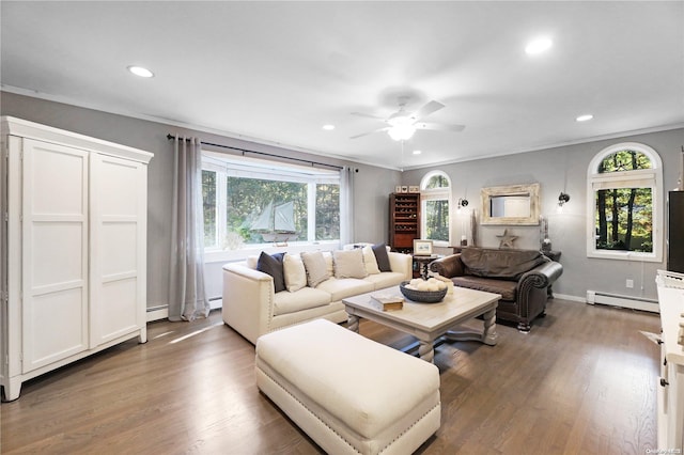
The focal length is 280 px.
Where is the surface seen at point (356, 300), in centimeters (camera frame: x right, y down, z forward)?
(14, 70, 271)

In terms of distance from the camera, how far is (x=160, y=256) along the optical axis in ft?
11.4

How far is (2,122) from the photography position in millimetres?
1893

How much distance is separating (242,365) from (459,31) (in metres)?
3.02

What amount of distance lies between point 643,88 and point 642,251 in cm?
257

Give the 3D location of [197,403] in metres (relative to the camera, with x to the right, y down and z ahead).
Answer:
(-0.99, 1.21, 1.94)

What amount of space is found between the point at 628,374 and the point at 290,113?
396 centimetres

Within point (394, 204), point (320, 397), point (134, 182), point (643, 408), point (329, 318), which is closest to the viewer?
point (320, 397)

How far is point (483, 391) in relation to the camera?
208 centimetres

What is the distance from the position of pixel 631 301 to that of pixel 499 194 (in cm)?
231

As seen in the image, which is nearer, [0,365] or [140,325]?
[0,365]

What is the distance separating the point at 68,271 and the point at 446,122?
4.05 metres

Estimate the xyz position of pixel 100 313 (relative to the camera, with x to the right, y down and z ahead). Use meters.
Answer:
(-2.09, 0.75, 2.45)

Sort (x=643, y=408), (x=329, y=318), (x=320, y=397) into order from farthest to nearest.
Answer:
(x=329, y=318), (x=643, y=408), (x=320, y=397)

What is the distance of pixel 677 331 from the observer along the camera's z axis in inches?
44.8

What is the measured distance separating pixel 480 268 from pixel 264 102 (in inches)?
142

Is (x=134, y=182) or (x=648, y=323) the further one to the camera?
(x=648, y=323)

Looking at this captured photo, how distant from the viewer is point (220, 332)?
3162mm

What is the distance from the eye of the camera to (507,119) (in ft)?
11.2

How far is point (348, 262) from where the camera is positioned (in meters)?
3.89

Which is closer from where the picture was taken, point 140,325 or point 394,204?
point 140,325

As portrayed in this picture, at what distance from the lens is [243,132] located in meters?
3.98

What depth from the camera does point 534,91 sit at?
2.66 m
